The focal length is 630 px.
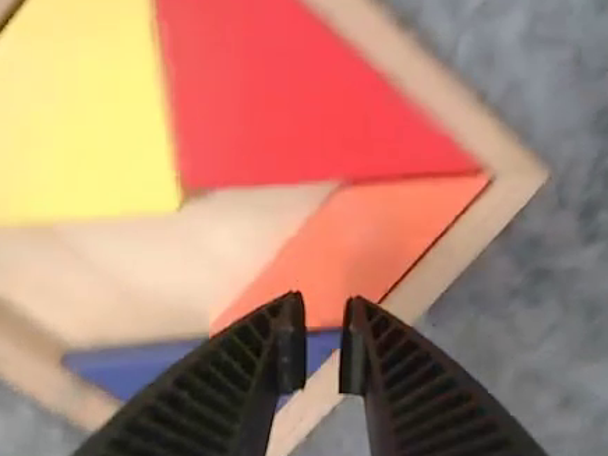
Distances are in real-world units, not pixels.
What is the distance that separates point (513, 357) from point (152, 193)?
10.9cm

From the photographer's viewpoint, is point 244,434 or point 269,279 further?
point 269,279

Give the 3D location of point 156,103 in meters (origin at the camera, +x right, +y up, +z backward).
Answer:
(-0.034, 0.029, -0.147)

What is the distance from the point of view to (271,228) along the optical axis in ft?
0.530

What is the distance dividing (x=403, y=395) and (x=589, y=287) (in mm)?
98

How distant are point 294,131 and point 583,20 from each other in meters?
0.078

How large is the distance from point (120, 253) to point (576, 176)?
0.120 metres

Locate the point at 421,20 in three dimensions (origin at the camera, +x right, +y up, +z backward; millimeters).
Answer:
(29, 51, -153)

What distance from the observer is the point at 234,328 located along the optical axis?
0.115 metres

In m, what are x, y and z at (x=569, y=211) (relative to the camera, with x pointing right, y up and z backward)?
(0.073, 0.005, -0.170)

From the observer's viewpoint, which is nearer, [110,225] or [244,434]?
[244,434]

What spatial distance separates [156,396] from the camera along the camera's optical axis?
0.097m

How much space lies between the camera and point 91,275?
0.525 feet

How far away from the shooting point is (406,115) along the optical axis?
15.5 cm

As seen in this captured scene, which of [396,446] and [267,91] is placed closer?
[396,446]

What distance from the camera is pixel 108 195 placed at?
0.497ft

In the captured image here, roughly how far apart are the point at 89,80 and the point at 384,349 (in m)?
0.088

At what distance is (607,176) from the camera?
0.552 ft

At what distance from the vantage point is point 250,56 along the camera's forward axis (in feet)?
0.485

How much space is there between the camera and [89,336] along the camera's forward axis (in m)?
0.165

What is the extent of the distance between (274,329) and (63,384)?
0.076 metres
